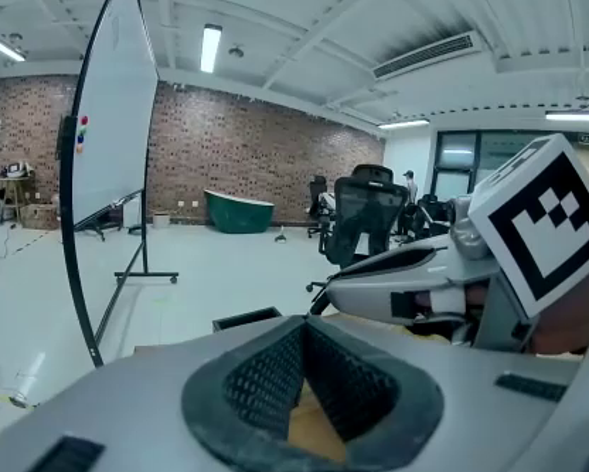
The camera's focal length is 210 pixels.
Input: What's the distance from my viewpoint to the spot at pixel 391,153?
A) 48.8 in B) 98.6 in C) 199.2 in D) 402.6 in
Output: C
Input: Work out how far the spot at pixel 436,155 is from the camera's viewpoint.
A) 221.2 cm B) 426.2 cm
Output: B
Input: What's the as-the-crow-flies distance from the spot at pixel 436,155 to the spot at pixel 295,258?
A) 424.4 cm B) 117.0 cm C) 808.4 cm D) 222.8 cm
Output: A
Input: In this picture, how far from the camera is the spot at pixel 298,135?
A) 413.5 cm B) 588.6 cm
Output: A
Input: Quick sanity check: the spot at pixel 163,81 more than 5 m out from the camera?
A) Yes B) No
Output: B
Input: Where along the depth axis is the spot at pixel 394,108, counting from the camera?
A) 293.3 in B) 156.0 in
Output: B
